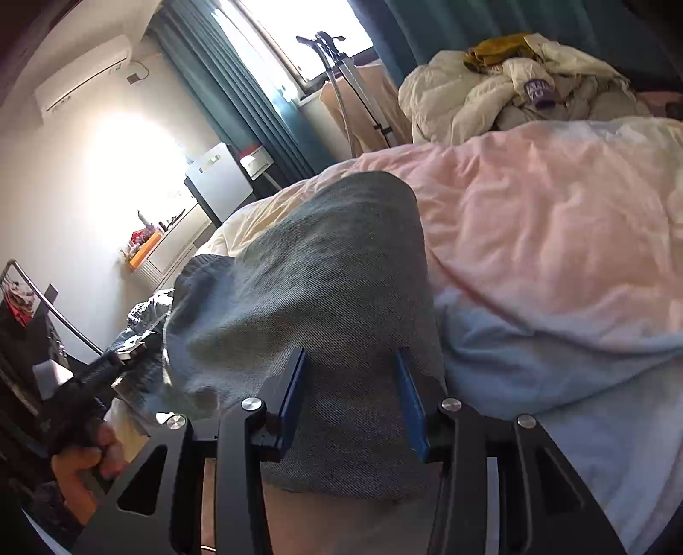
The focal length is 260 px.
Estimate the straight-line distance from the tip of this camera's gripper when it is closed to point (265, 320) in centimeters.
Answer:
4.9

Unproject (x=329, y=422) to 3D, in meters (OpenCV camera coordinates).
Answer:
(-0.008, 0.059, 0.103)

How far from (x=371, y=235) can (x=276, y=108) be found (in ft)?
5.246

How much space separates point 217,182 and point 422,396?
1.326 metres

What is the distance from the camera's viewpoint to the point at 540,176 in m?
0.200

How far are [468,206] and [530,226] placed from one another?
0.071 m

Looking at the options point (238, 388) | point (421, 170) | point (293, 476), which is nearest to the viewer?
point (293, 476)

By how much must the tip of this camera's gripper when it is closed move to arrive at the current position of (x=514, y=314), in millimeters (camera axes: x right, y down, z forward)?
(107, -19, 15)

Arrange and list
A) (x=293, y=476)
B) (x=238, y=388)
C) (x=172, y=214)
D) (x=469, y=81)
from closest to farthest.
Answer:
(x=293, y=476)
(x=238, y=388)
(x=469, y=81)
(x=172, y=214)

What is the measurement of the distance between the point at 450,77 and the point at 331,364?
101.0 cm

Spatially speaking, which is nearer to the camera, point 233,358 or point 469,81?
point 233,358

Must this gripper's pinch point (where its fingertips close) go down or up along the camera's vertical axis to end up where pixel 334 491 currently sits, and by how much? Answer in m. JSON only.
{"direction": "down", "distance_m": 0.055}

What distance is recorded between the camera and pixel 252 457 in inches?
2.21

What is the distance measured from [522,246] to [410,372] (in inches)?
6.32

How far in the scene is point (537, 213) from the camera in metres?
0.184

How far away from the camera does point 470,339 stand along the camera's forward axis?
0.159 m

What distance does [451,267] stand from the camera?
8.12 inches

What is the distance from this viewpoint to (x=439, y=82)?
658 mm

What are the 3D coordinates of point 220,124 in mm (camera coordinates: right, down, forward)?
(-946, -1214, 1505)

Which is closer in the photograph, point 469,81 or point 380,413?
point 380,413

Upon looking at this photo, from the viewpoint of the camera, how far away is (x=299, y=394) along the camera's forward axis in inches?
3.70

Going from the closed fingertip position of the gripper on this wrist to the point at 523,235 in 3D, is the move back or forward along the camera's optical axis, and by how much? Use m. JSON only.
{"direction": "forward", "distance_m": 0.053}

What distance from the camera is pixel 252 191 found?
1295 mm

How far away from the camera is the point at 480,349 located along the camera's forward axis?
0.151 meters

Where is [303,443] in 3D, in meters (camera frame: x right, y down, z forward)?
(-0.020, 0.070, 0.102)

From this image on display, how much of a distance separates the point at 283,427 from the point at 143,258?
1.370m

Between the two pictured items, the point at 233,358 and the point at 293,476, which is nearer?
the point at 293,476
